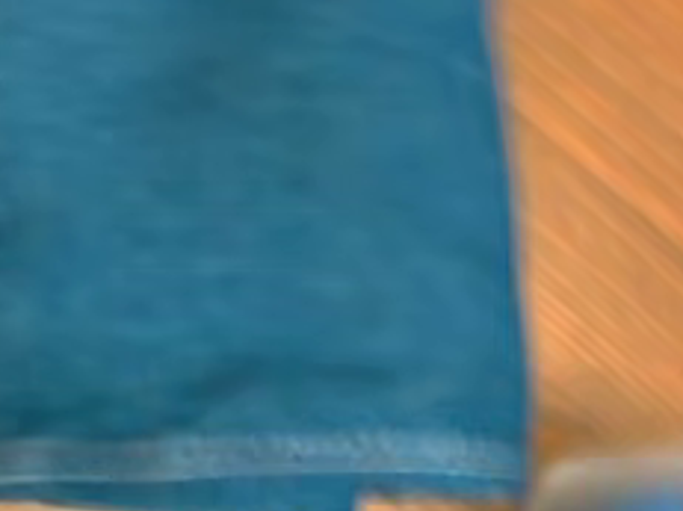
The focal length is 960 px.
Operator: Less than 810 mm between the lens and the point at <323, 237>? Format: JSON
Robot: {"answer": true}
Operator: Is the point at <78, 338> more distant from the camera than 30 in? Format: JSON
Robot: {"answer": false}
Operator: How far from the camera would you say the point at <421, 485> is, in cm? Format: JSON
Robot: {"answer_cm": 33.3}
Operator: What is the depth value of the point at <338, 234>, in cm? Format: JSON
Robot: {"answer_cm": 33.8}
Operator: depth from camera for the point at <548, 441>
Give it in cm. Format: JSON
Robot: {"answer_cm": 43.0}
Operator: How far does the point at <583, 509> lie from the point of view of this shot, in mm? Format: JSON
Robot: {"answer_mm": 408}
